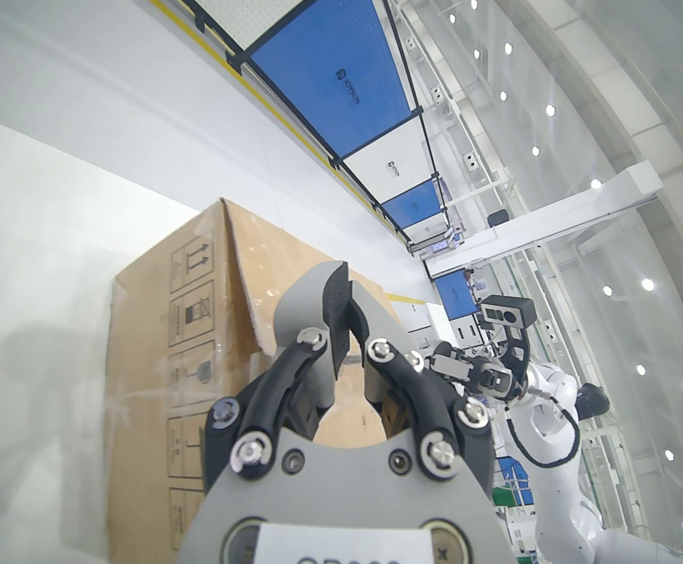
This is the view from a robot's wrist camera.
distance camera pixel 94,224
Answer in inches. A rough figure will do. 9 inches
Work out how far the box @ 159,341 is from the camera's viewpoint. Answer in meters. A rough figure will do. 0.17 meters
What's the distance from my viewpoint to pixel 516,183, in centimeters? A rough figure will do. 618 centimeters
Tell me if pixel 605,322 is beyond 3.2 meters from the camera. yes
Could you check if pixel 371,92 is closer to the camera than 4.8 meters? yes
